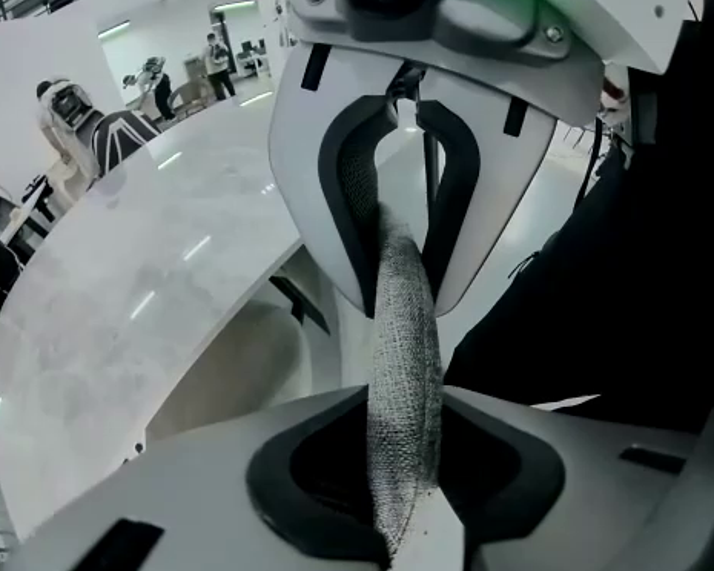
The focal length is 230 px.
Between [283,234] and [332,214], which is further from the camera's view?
[283,234]

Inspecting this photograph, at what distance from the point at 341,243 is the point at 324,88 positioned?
0.077 meters

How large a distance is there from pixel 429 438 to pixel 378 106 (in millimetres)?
135

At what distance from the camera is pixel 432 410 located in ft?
0.215

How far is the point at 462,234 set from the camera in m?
0.102

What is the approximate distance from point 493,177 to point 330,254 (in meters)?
0.089

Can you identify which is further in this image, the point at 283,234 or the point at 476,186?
the point at 283,234

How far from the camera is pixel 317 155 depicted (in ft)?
0.338

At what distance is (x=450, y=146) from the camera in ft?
0.299

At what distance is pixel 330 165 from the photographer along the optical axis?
10.4 centimetres

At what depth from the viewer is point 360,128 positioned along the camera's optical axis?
0.100 meters

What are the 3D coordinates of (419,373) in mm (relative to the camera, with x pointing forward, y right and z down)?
(69, 19, 28)

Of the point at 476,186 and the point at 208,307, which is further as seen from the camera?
the point at 208,307

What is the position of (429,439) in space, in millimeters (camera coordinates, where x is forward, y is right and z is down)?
(61, 20, 48)

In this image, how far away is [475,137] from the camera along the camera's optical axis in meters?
0.084

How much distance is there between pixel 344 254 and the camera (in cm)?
12.0

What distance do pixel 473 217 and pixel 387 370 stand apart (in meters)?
0.080

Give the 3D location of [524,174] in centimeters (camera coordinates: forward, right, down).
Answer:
(8.3, 7.7, -5.2)

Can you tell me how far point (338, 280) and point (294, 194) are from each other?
4.9cm

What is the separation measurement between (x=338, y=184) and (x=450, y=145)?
0.187ft

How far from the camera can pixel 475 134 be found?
0.272 feet
